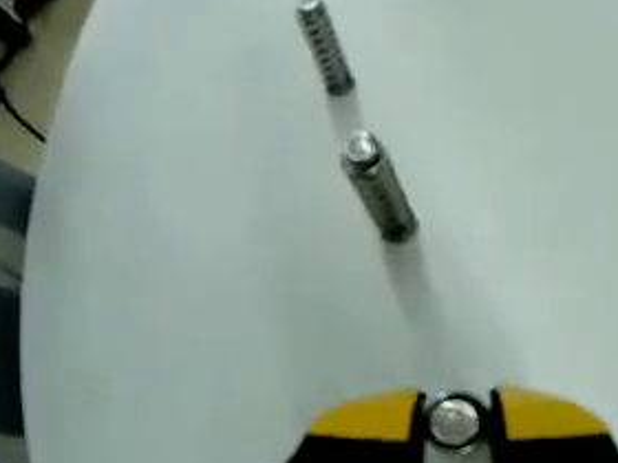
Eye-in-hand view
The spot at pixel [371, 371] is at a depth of 168 mm.
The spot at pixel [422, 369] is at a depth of 161 mm.
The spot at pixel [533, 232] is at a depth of 166 mm.
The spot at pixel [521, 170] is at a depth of 180 mm.
